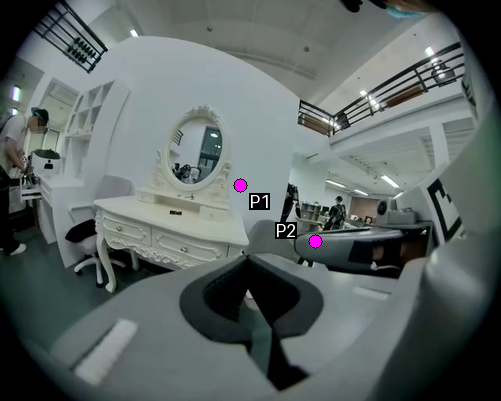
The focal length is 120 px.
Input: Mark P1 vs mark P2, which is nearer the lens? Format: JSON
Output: {"result": "mark P2"}
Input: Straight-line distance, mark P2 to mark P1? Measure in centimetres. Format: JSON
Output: {"result_cm": 86.3}
